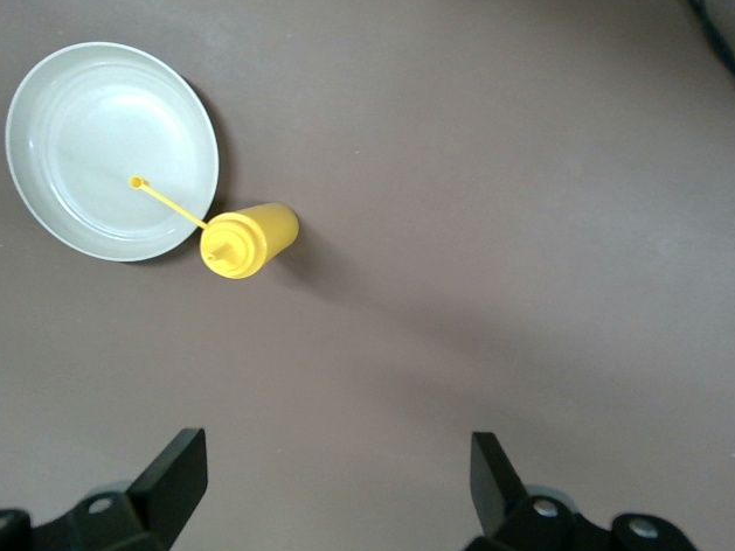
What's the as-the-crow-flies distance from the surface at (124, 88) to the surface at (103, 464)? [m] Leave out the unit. 0.412
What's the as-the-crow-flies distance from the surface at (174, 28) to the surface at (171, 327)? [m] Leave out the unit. 0.295
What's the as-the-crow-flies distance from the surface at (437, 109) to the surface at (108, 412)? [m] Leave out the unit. 0.481
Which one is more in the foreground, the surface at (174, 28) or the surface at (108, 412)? surface at (174, 28)
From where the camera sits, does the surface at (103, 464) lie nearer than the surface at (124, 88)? no
